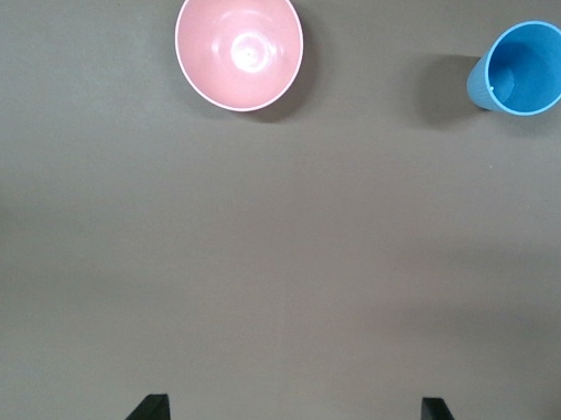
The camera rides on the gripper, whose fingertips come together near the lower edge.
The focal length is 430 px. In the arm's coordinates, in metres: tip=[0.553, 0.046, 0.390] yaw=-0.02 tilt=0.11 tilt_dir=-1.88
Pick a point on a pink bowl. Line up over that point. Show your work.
Pink bowl: at (239, 45)
Where the gripper would land: (325, 230)
Error right in the image ~ -0.095 m
Error up in the image ~ 0.217 m
Image right, in the arm's axes = (cos(yaw), sin(yaw)) = (cos(-0.02), sin(-0.02)) = (1.000, -0.020)
Image up, in the arm's axes = (-sin(yaw), cos(yaw)) = (0.020, 1.000)
Move = error right * image right + error up * image up = -0.095 * (1.000, -0.020) + 0.217 * (0.020, 1.000) = (-0.091, 0.219) m
Target = tip + move = (0.553, 0.046) + (-0.091, 0.219) = (0.462, 0.265) m
Distance to move = sqrt((-0.091)**2 + 0.219**2) = 0.237 m
Lined up before the move (within 0.02 m)? 0.237 >= 0.02, so no
